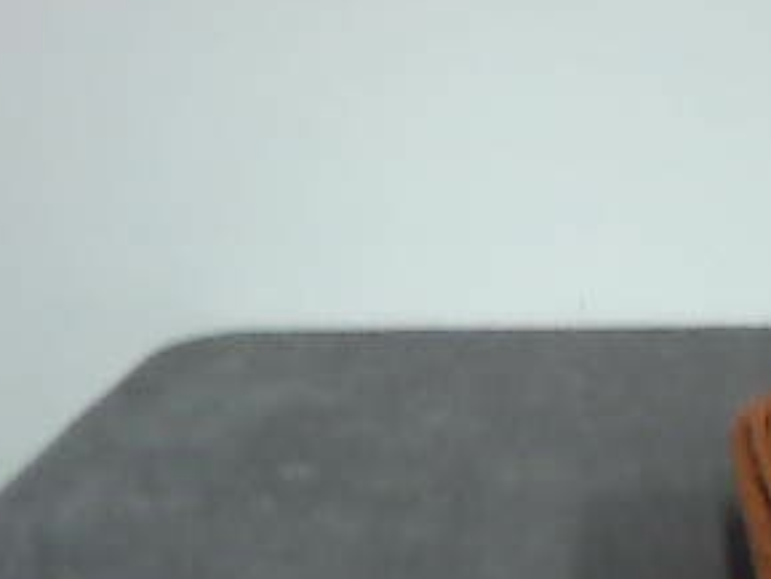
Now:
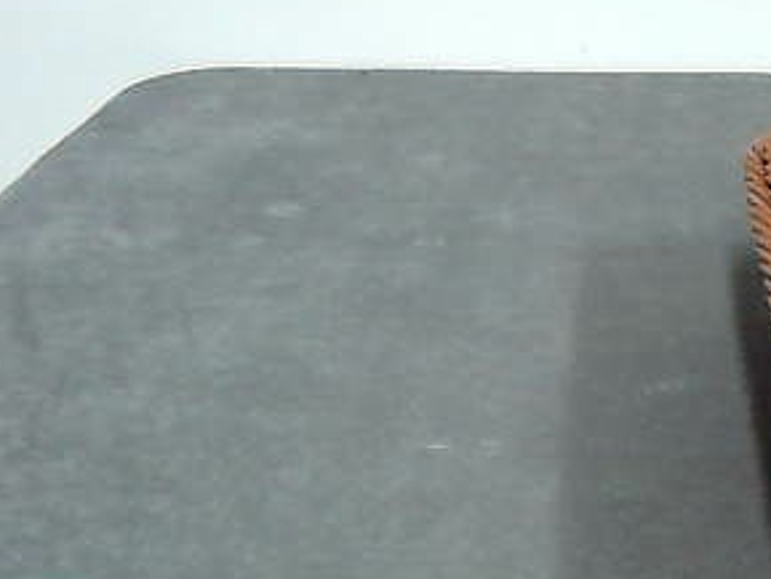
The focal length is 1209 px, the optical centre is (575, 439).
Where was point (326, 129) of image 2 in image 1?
[339, 389]
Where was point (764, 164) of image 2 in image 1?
[748, 435]
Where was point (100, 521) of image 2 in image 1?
out of view
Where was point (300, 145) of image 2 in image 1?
[314, 406]
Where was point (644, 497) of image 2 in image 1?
out of view
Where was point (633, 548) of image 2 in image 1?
out of view
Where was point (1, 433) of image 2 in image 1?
out of view
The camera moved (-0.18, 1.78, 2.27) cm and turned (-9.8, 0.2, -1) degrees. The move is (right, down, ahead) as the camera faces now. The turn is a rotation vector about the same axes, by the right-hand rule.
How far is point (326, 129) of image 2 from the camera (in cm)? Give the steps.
Same point in image 1: (339, 389)
Lens distortion: small
Corrected for the turn = (339, 389) rotated by (9.8, -0.2, 1) degrees = (332, 174)
Disparity in y = 174 - 129 = 45 px
Pixels from centre = 174 - 439 = -265 px
Depth = (focal length × move down - pixels from centre × move ahead) / disparity = (1209 × 1.78 - (-265) × 2.27) / 45 = (2152.02 - (-601.55)) / 45 = 2753.57 / 45 = 61.2 cm
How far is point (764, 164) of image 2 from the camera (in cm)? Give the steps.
Same point in image 1: (748, 435)
Lens distortion: small
Corrected for the turn = (748, 435) rotated by (9.8, -0.2, 1) degrees = (748, 229)
Disparity in y = 229 - 164 = 65 px
Pixels from centre = 229 - 439 = -210 px
Depth = (focal length × move down - pixels from centre × move ahead) / disparity = (1209 × 1.78 - (-210) × 2.27) / 65 = (2152.02 - (-476.7)) / 65 = 2628.72 / 65 = 40.4 cm
